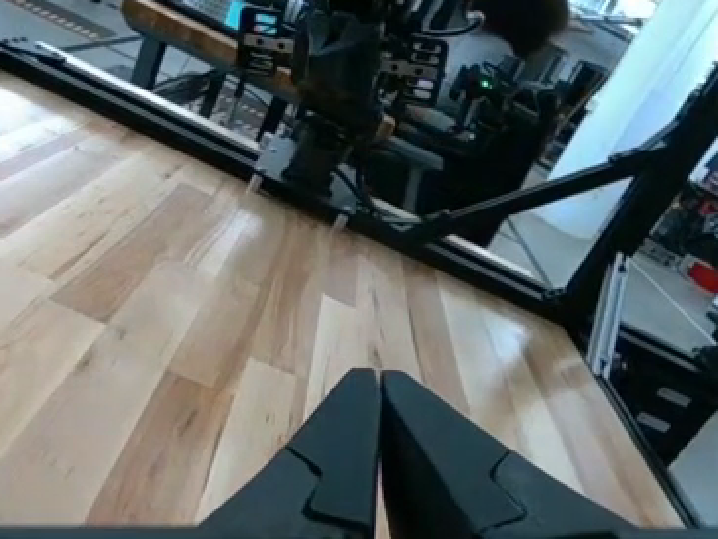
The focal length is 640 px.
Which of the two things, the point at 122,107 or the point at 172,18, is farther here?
the point at 172,18

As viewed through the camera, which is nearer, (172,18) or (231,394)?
(231,394)

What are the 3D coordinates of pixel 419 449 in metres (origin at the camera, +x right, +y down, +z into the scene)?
(0.007, 0.022, 0.077)

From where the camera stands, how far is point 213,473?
306 millimetres

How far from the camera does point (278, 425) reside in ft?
1.183

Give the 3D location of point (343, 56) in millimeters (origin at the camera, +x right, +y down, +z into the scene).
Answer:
(-16, -208, 628)

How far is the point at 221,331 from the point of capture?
41.7 centimetres

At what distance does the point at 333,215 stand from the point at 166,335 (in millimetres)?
376

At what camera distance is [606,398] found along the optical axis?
0.632 metres

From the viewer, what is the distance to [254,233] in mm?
590

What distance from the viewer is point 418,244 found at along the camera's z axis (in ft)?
2.502

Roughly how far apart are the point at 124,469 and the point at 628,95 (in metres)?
4.575

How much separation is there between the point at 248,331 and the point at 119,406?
0.130m

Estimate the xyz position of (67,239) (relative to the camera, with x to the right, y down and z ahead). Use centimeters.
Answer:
(-20.0, -2.1, 42.7)

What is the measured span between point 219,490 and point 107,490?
2.08 inches

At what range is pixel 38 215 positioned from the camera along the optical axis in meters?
0.437

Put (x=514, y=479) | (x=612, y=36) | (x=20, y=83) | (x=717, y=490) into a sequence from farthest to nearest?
(x=612, y=36), (x=717, y=490), (x=20, y=83), (x=514, y=479)

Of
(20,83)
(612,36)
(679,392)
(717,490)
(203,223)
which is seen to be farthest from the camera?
(612,36)

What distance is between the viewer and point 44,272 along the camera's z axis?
38.2cm

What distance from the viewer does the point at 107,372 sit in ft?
1.089

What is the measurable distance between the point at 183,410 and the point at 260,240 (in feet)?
0.866

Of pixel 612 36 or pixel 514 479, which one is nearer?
pixel 514 479

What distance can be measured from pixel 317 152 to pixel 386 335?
283 millimetres
